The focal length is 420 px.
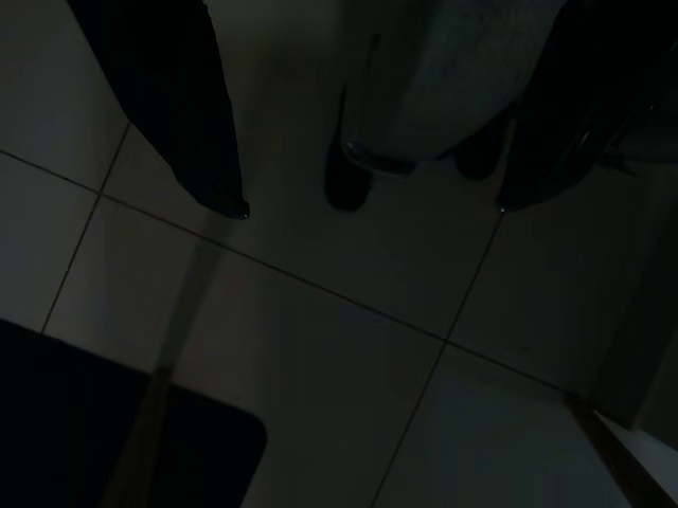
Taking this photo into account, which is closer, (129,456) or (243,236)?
(129,456)

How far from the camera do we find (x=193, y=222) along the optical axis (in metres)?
0.64

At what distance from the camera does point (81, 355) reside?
0.65 meters

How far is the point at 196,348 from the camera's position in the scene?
65.3 cm

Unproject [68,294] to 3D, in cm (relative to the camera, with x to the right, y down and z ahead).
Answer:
(-41.4, 5.4, 63.8)

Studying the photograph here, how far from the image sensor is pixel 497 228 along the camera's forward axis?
2.182ft

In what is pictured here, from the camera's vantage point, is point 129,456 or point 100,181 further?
point 100,181

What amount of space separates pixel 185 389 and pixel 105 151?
1.262 ft

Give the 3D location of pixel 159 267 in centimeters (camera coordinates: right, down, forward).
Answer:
(-27.4, 1.1, 64.1)

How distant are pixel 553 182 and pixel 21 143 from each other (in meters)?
0.76

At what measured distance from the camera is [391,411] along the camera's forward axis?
2.242ft

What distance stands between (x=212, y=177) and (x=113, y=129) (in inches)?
25.23

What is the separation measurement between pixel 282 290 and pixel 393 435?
0.30 m

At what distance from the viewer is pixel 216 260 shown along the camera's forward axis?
25.38 inches

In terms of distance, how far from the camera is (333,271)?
2.158ft

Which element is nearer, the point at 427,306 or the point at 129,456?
the point at 129,456

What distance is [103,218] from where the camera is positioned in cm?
63.2

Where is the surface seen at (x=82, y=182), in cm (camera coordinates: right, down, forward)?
(-38.5, -11.7, 62.7)

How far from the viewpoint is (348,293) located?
0.66 m

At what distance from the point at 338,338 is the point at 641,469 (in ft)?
1.40

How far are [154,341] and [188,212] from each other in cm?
20.8
